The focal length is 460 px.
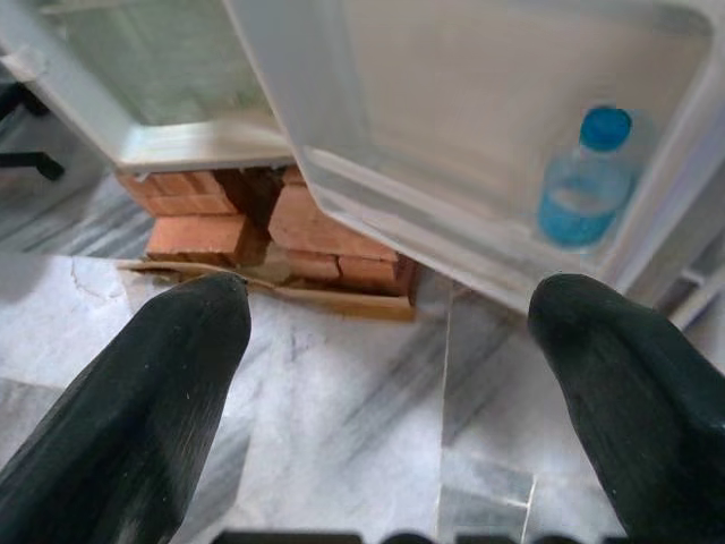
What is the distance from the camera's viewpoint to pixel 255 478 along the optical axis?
755 millimetres

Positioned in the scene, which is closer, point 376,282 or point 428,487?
point 428,487

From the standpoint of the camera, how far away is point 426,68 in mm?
388

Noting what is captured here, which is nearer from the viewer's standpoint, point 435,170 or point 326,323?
point 435,170

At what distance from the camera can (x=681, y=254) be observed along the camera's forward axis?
375 millimetres

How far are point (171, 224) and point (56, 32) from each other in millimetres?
381

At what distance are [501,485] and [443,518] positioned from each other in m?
0.10

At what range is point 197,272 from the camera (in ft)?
3.04

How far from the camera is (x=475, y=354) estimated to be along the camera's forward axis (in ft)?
2.55

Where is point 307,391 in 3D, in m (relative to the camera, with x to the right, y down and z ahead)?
(-0.101, 0.210, 0.806)

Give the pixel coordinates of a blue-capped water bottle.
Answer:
[580,183]

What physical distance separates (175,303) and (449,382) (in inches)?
28.77

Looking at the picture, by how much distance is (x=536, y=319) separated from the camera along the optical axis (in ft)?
0.33

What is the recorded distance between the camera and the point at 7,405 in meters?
0.91

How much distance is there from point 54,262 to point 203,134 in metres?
0.55

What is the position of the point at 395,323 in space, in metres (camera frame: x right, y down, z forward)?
(0.055, 0.093, 0.828)

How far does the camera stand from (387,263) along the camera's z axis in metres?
0.74

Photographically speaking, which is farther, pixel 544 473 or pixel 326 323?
pixel 326 323
